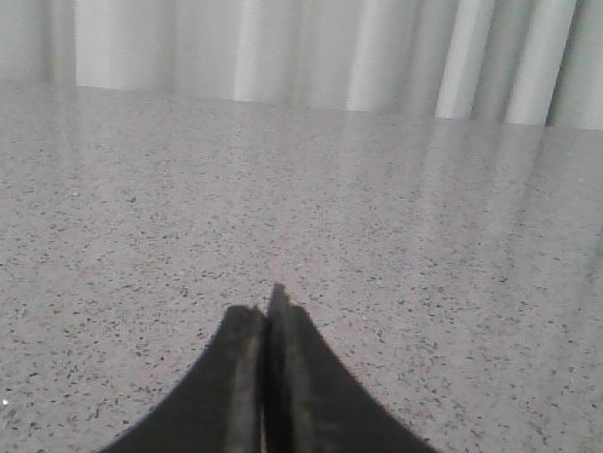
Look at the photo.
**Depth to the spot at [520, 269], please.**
359 millimeters

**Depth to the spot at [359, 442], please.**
73 millimeters

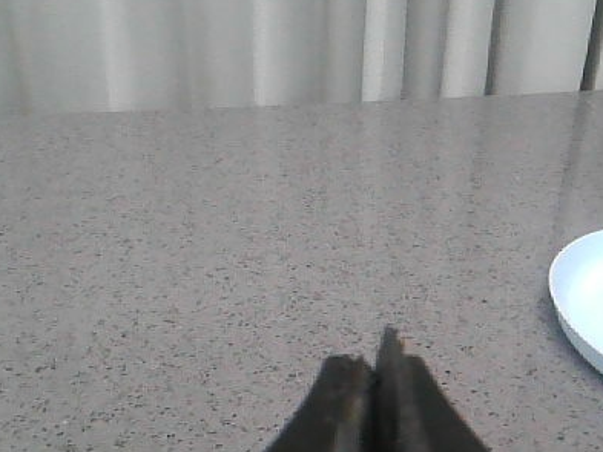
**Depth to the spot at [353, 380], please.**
108 millimeters

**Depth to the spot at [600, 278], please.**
443 millimeters

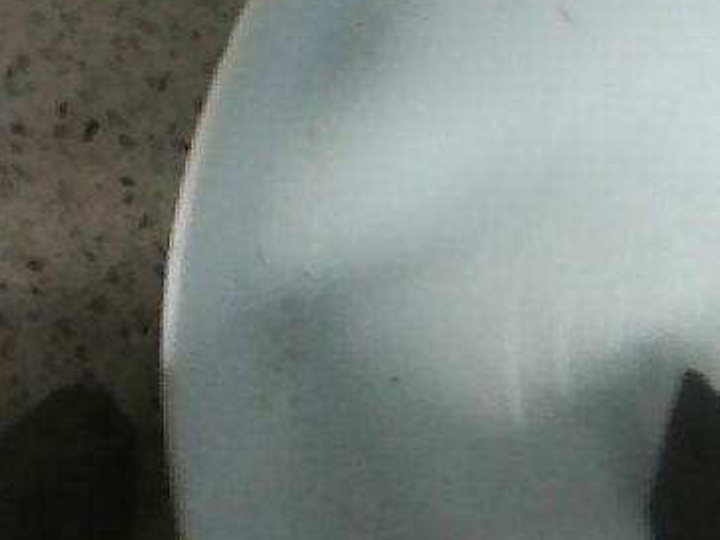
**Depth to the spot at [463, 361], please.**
129 millimeters

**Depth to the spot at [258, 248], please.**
126 millimeters

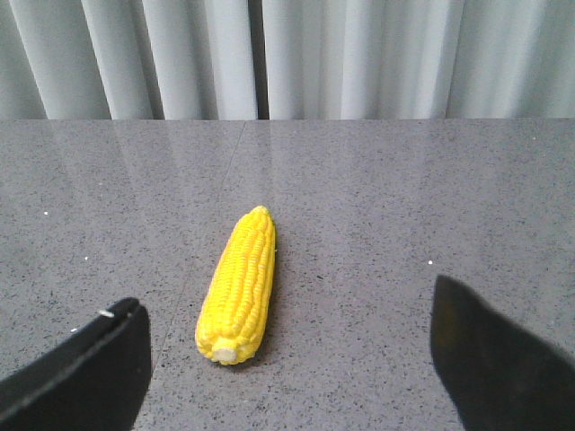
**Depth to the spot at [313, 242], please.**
452 millimeters

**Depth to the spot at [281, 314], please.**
374 millimeters

